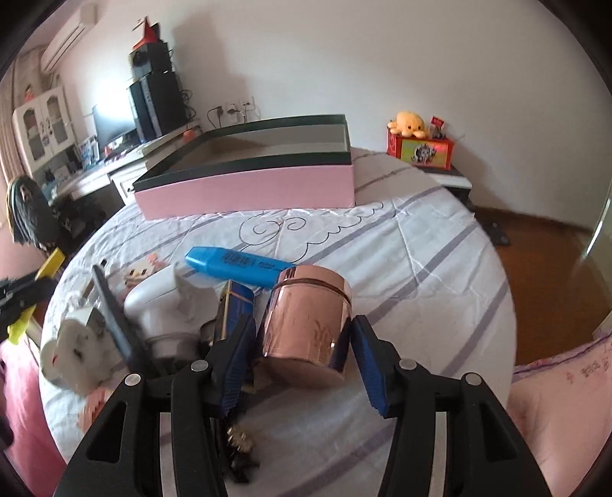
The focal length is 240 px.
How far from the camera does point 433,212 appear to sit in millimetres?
209

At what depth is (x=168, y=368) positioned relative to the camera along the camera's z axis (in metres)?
0.113

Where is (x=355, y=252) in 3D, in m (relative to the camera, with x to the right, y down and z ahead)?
(0.042, -0.007, 0.182)

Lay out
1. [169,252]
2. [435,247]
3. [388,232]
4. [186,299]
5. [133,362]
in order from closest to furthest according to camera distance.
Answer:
[133,362]
[186,299]
[435,247]
[388,232]
[169,252]

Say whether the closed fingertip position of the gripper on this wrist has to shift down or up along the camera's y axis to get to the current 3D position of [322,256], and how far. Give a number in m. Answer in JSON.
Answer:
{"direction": "up", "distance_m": 0.041}

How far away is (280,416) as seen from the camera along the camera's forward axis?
101 mm

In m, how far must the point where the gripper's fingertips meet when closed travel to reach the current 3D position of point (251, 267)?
0.064

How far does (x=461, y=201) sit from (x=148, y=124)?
64.55 inches

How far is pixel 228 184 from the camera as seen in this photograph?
9.12 inches

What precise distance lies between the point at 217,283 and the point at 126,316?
77 mm

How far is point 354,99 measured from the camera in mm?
1017

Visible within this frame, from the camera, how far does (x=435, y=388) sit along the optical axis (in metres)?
0.063

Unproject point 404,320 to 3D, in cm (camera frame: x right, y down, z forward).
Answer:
(6.3, 3.6, 13.2)

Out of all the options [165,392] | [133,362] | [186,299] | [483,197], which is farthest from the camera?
[483,197]

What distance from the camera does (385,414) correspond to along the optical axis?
0.063 metres

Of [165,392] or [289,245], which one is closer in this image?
[165,392]

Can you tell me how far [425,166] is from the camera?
3.329 ft

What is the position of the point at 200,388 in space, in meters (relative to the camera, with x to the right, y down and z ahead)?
(-0.033, 0.041, 0.064)

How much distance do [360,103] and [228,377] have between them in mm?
1346

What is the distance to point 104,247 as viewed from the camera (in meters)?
0.247

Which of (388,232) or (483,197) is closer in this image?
(388,232)

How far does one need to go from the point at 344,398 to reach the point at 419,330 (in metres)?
0.060

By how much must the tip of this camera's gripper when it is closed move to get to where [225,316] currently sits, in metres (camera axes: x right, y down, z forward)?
(-0.044, -0.005, -0.002)

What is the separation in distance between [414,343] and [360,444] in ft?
0.214

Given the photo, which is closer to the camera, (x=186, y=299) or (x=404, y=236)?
(x=186, y=299)

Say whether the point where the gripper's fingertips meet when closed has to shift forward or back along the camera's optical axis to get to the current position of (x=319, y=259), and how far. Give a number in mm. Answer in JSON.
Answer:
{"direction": "forward", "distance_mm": 52}

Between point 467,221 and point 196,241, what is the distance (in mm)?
279
